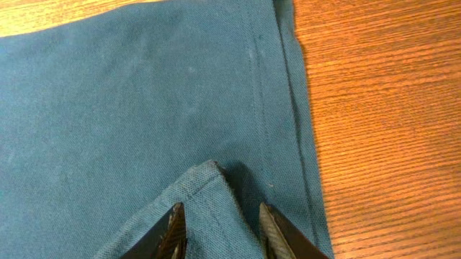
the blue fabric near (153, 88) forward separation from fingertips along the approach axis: 0.09 m
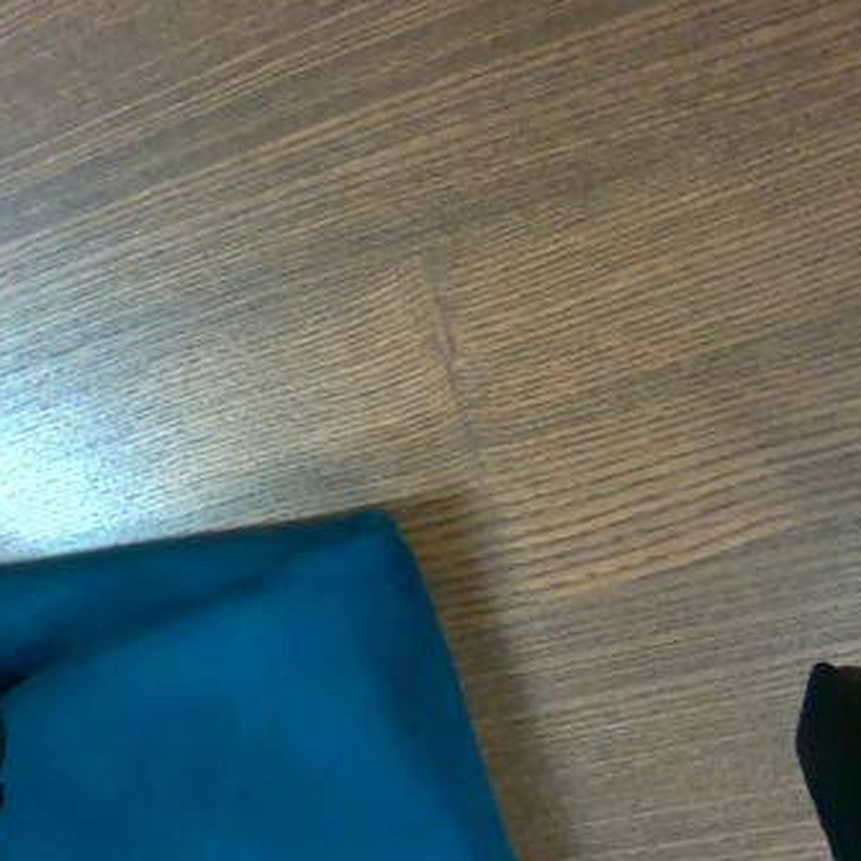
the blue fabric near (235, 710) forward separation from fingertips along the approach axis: 0.11 m
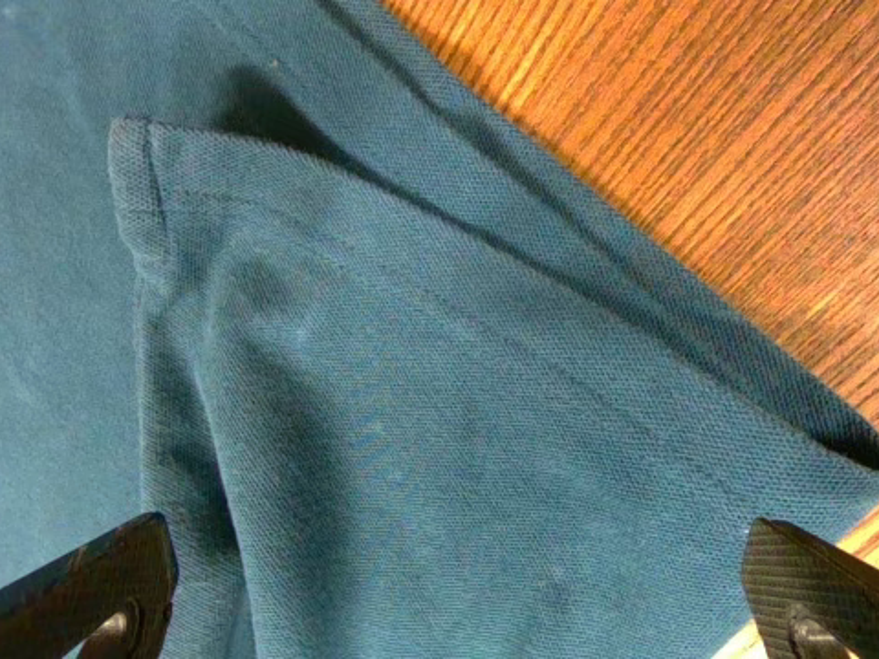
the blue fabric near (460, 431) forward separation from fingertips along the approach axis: 0.06 m
